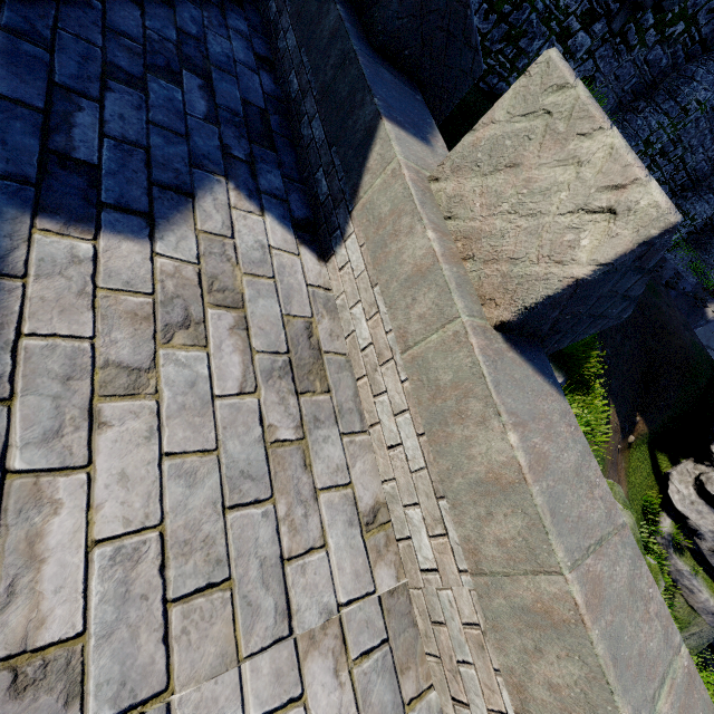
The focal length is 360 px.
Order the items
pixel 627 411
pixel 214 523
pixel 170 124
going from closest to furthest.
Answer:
1. pixel 214 523
2. pixel 170 124
3. pixel 627 411

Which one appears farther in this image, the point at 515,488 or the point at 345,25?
the point at 345,25

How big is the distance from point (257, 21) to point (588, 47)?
9019 mm

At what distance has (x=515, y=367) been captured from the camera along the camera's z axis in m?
2.20

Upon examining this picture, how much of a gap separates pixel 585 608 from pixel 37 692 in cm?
214

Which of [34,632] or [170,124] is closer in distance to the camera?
[34,632]

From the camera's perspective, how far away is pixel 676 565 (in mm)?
14375

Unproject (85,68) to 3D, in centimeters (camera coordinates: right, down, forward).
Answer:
(-194, -206, 255)

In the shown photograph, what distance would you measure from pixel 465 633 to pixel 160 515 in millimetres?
1732

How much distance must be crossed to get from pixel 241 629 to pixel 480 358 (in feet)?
5.87

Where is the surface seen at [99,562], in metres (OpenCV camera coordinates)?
(-1.06, 0.85, 1.47)

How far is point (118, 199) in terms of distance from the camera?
2.25m

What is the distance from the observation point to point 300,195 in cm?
345

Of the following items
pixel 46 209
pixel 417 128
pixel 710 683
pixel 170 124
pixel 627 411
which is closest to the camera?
pixel 46 209

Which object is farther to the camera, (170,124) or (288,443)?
(170,124)

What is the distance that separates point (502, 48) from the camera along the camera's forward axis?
833 cm

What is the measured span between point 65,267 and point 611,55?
1732 centimetres

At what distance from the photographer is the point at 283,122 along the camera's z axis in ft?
12.6

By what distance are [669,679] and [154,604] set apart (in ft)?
7.98

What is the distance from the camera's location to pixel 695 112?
13.4 meters

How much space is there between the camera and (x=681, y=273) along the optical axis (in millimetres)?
20359

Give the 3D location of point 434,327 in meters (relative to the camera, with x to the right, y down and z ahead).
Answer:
(0.48, -0.18, 2.23)

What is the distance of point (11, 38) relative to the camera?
2.30 m
